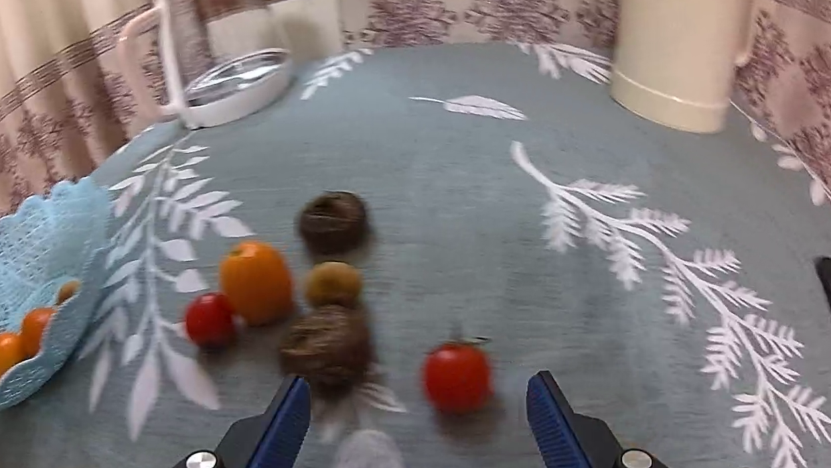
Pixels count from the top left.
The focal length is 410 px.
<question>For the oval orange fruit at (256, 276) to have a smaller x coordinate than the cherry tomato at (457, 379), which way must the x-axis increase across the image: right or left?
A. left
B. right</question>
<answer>B.</answer>
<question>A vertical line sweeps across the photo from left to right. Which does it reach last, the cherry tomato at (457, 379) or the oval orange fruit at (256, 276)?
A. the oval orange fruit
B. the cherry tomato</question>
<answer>B.</answer>
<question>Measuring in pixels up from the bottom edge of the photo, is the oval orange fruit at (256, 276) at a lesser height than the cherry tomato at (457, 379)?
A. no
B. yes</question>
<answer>A.</answer>
